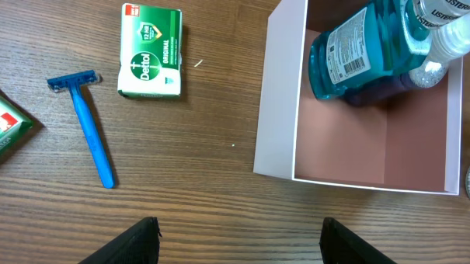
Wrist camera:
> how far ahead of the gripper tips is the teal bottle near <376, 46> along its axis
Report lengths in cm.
16.2 cm
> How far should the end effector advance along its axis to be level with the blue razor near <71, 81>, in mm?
161 mm
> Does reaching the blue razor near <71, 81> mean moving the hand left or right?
left
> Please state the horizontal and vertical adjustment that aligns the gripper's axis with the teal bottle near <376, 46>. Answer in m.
right by 0.118 m, up by 0.049 m
